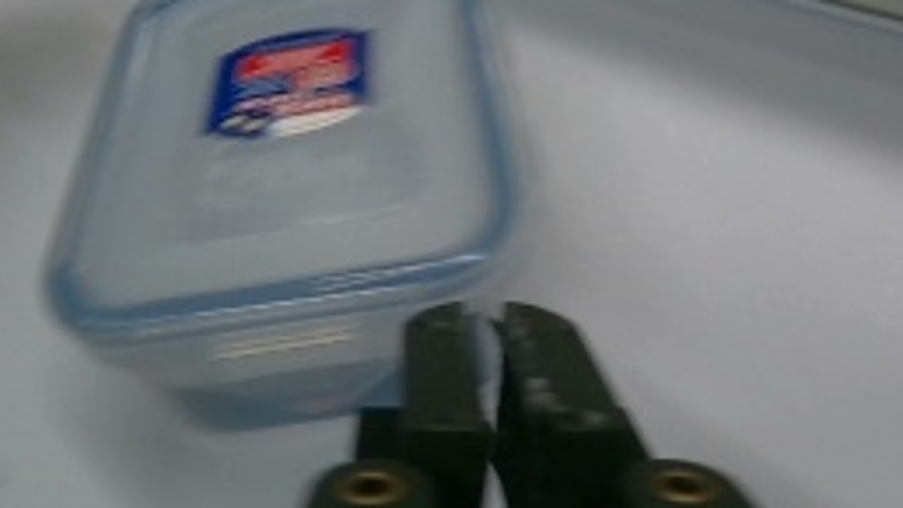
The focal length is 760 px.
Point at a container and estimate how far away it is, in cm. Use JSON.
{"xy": [295, 201], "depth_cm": 14.6}
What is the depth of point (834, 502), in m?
0.14
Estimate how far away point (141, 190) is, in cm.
16.0
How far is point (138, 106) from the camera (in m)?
0.18
